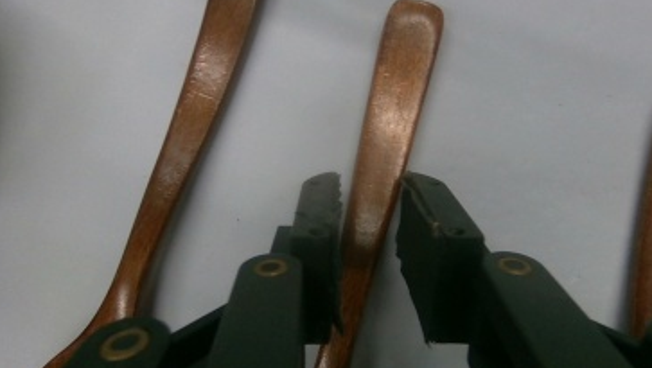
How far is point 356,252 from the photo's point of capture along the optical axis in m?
0.111

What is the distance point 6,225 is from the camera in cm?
13.0

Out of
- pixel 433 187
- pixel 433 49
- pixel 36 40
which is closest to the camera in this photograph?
pixel 433 187

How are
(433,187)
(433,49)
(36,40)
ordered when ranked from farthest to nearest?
(36,40) > (433,49) > (433,187)

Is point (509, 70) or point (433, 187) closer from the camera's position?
point (433, 187)

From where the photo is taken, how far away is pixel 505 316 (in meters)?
0.057

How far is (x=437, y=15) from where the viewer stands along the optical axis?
0.105 metres

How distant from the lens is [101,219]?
0.410 feet

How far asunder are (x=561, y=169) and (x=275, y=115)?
8.2 cm

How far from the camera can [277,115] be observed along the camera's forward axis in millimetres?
118

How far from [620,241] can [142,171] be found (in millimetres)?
139

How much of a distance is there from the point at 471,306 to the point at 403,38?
0.236 feet

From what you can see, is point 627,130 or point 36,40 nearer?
point 627,130

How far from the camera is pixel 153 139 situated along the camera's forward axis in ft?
0.404

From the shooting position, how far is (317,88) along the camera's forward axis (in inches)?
4.57

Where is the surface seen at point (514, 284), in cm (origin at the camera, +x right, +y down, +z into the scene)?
(3.0, 1.6, 6.2)

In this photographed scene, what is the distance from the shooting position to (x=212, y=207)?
0.120 m

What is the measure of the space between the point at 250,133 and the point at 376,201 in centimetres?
4.3

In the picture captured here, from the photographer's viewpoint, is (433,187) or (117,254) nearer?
(433,187)

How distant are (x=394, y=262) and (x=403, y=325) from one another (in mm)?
18

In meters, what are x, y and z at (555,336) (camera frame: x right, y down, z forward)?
(0.030, 0.020, 0.051)

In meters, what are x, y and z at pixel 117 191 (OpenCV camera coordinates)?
(-0.066, 0.002, 0.124)
